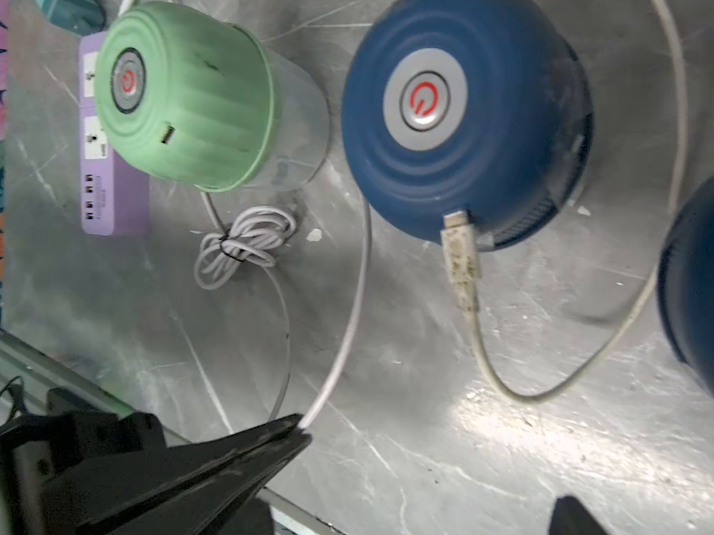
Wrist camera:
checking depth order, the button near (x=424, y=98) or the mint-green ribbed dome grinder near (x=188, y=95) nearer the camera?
the button
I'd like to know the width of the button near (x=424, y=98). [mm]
16 mm
